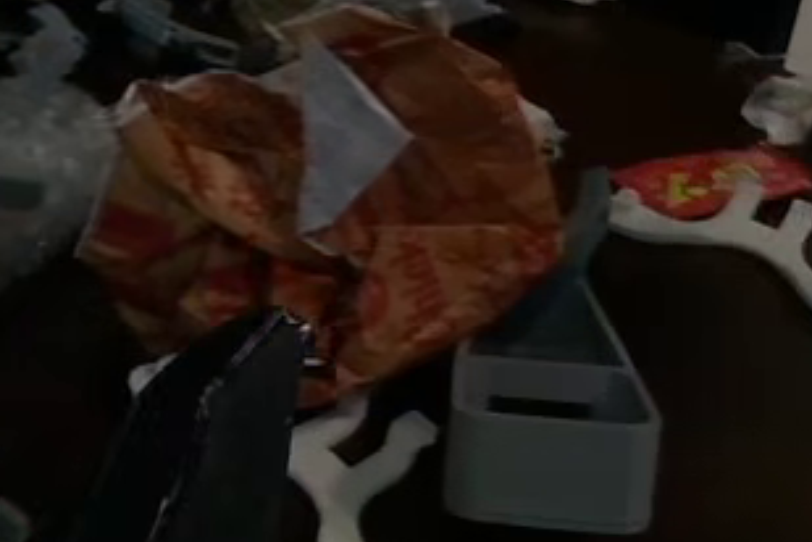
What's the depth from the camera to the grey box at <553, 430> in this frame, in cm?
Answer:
The estimated depth of the grey box at <553, 430> from the camera is 24.8 cm.
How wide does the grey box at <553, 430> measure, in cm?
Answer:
To fit around the grey box at <553, 430>, the fingers should spread 5.0 cm.
